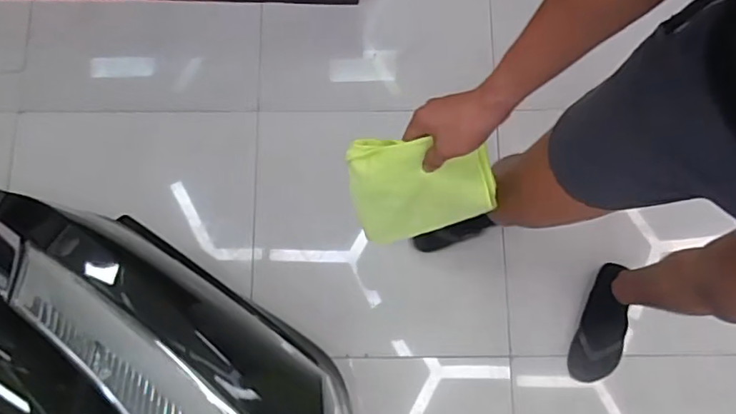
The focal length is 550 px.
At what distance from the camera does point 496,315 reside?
1327mm

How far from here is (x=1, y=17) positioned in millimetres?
1448

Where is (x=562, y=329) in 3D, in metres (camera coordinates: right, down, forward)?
(0.462, 0.291, 1.306)

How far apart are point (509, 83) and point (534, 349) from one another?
3.039 ft

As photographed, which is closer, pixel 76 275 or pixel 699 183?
pixel 699 183

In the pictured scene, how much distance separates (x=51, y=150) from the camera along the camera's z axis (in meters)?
1.214

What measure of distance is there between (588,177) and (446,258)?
0.766 meters

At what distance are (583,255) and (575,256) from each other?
18 millimetres

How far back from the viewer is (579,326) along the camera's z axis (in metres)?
1.276

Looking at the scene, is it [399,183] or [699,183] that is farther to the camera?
[399,183]

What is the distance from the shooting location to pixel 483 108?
563mm

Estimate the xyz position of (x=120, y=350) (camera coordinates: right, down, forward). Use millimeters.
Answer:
(-314, 182, 698)

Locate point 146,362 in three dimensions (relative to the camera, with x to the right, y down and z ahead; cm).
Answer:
(-27.7, 19.5, 68.7)

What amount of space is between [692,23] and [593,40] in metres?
0.117

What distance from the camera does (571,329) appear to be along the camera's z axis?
1.300 m

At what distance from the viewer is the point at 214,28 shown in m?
1.542

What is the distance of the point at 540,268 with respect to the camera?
1341mm

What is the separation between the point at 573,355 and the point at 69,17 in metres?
1.537

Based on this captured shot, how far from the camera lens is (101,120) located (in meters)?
1.298

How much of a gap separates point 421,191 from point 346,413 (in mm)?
585

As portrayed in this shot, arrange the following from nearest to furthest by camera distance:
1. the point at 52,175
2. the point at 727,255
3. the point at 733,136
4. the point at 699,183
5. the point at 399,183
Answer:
the point at 733,136 < the point at 699,183 < the point at 399,183 < the point at 727,255 < the point at 52,175

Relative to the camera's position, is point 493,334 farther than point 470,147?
Yes

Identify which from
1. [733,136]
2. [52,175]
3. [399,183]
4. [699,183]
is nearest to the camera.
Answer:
[733,136]
